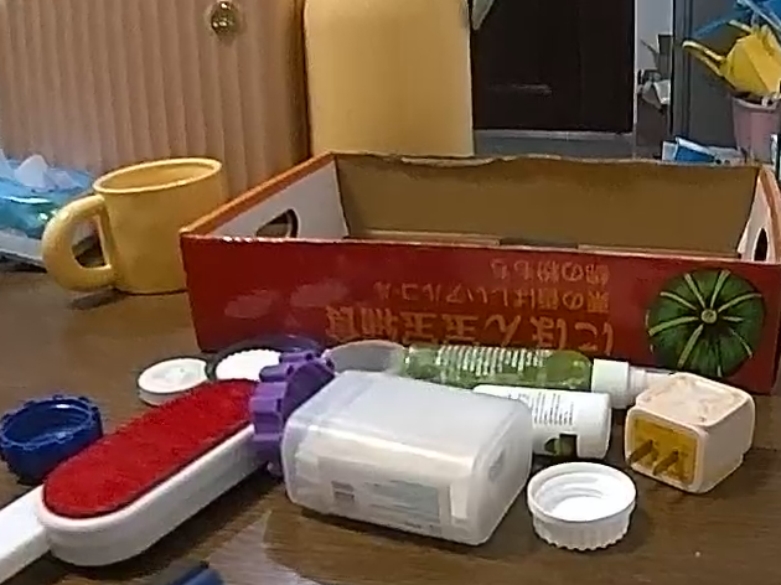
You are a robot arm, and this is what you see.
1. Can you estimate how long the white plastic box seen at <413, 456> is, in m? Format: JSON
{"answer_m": 0.096}
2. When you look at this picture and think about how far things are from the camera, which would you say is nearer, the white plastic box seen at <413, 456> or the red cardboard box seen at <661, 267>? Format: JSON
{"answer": "white plastic box"}
